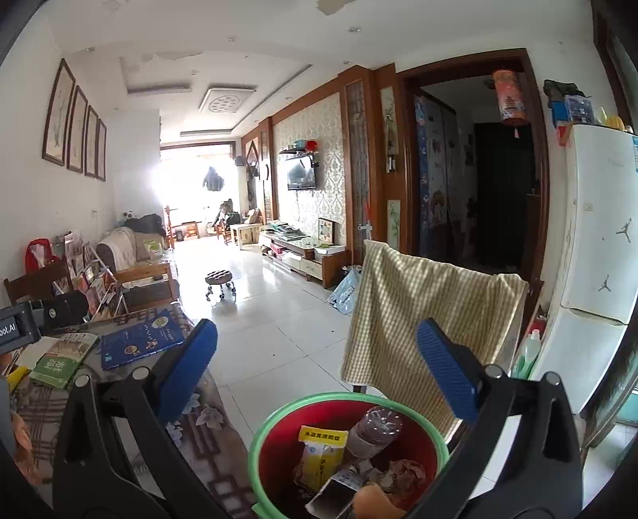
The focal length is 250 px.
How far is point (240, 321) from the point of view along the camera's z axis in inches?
81.45

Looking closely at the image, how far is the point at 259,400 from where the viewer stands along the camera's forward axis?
3.826 ft

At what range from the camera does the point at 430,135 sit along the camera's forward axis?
2108 mm

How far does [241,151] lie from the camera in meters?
5.185

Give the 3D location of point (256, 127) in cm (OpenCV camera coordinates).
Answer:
(-118.4, -241.3, 430.9)

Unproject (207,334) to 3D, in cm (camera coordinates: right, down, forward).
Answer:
(-5.1, 4.0, 10.2)

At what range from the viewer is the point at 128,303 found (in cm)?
164.4

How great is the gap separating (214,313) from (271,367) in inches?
40.50

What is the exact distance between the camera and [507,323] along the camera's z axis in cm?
32.0

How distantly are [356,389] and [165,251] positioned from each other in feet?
10.892

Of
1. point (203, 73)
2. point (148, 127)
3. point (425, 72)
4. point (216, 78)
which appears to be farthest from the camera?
point (148, 127)

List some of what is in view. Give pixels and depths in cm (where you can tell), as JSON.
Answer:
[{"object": "clear plastic bottle", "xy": [375, 427]}, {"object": "checked cloth", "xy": [412, 291], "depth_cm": 49.6}, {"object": "toothpaste box", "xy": [339, 489]}, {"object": "white fridge", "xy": [598, 240]}, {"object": "yellow packet", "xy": [319, 451], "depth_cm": 26.6}]

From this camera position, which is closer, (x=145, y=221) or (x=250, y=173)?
(x=145, y=221)

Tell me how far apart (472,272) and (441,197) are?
7.570 feet

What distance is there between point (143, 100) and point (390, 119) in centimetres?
295.1

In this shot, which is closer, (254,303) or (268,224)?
(254,303)

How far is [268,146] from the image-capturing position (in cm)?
395.2

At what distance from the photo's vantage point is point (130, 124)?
7.834 feet
